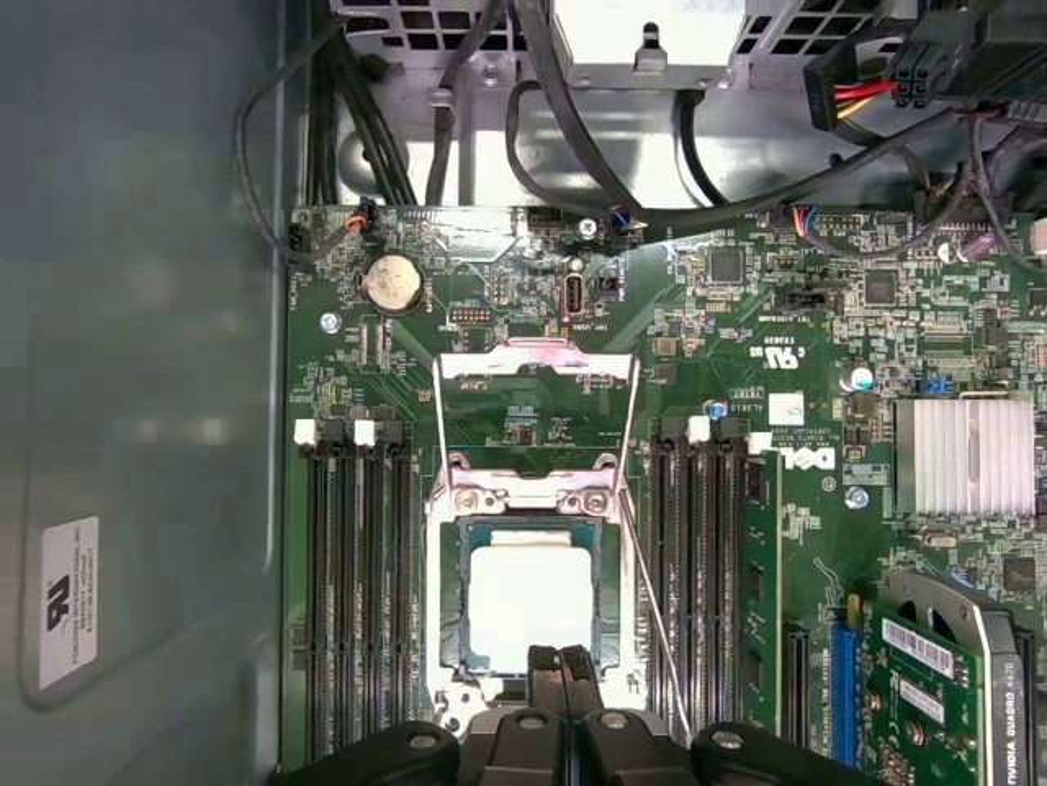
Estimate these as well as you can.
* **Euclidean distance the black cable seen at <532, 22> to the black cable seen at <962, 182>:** 0.169 metres.
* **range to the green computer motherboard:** 0.238 metres.
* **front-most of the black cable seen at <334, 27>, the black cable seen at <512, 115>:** The black cable seen at <512, 115>.
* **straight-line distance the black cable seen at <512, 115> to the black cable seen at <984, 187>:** 0.172 metres.
